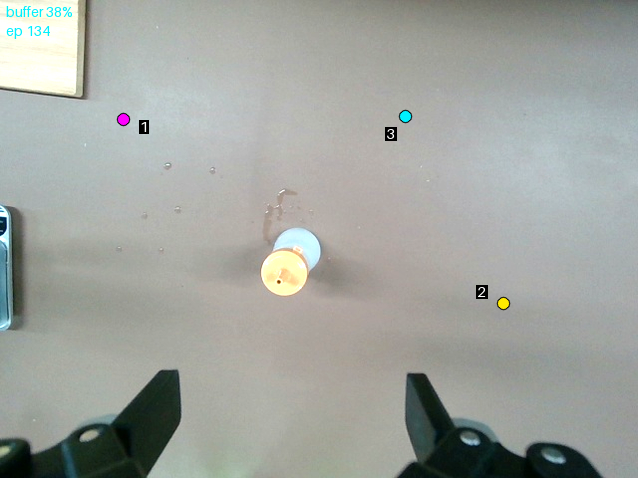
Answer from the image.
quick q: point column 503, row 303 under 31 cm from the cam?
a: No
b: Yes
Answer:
a
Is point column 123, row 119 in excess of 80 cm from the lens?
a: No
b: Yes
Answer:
a
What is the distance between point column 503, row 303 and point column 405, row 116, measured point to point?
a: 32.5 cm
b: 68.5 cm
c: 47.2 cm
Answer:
a
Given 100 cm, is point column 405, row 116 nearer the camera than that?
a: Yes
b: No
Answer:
a
